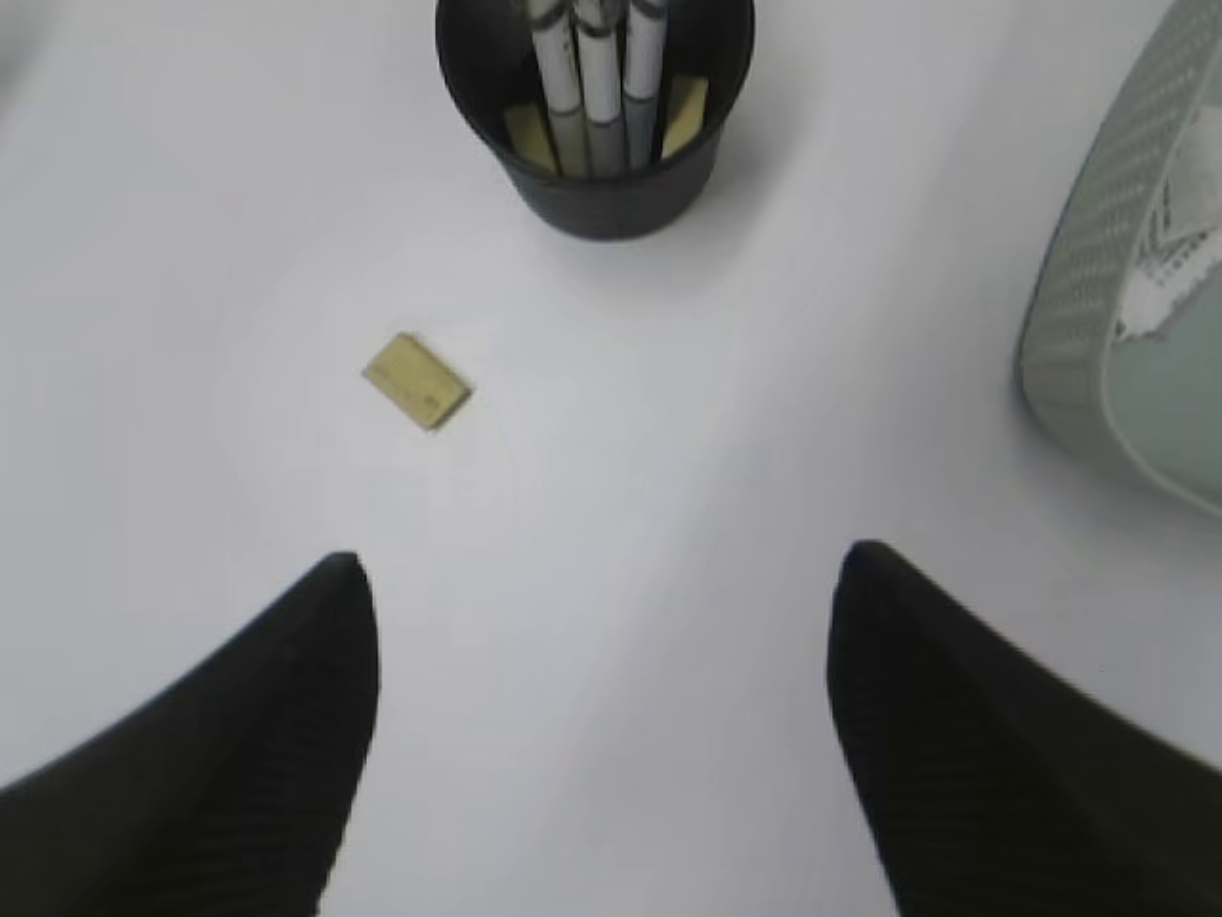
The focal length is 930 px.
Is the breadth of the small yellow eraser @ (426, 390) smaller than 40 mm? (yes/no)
Yes.

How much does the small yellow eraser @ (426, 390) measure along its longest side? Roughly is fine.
33 mm.

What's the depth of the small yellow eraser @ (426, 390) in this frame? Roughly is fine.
332 mm.

